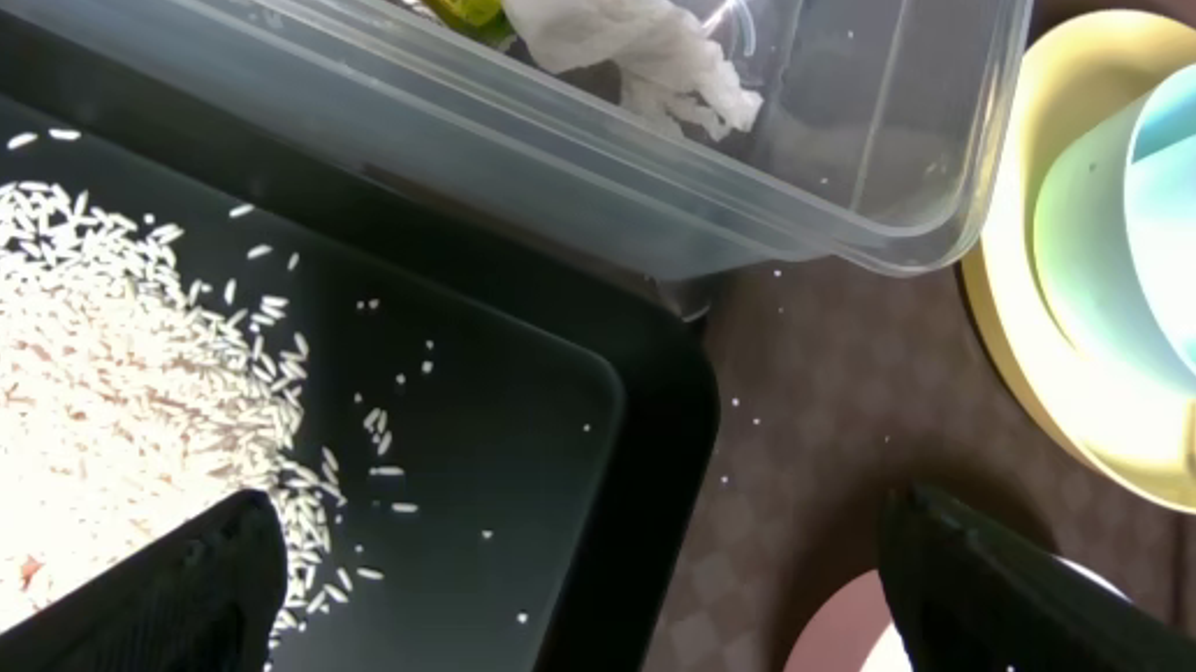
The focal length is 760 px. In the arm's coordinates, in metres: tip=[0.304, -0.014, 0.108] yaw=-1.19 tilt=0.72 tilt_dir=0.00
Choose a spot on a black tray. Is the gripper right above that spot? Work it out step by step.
Black tray: at (501, 420)
Spot straight below the gripper: (439, 467)
Gap right in the picture ≈ 0.017 m
Gap up in the picture ≈ 0.013 m
Picture right, in the arm's axes = (cos(yaw), sin(yaw)) = (cos(-1.19), sin(-1.19)) = (0.372, -0.928)
Picture up, in the arm's axes = (-sin(yaw), cos(yaw)) = (0.928, 0.372)
Move = gap right × picture right + gap up × picture up = 0.017 × (0.372, -0.928) + 0.013 × (0.928, 0.372) = (0.018, -0.011) m
Goal = tip + move = (0.304, -0.014) + (0.018, -0.011) = (0.322, -0.025) m
Distance to move = √(0.018² + (-0.011)²) = 0.021 m
Lined up (within 0.02 m)? 0.021 ≥ 0.02, so no
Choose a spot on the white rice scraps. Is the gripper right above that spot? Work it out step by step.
White rice scraps: at (17, 376)
Spot straight below the gripper: (439, 467)
Gap right in the picture ≈ -0.099 m
Gap up in the picture ≈ 0.021 m
Picture right, in the arm's axes = (cos(yaw), sin(yaw)) = (cos(-1.19), sin(-1.19)) = (0.372, -0.928)
Picture up, in the arm's axes = (-sin(yaw), cos(yaw)) = (0.928, 0.372)
Move = gap right × picture right + gap up × picture up = -0.099 × (0.372, -0.928) + 0.021 × (0.928, 0.372) = (-0.017, 0.100) m
Goal = tip + move = (0.304, -0.014) + (-0.017, 0.100) = (0.287, 0.086) m
Distance to move = √((-0.017)² + 0.100²) = 0.101 m
Lined up (within 0.02 m)? 0.101 ≥ 0.02, so no
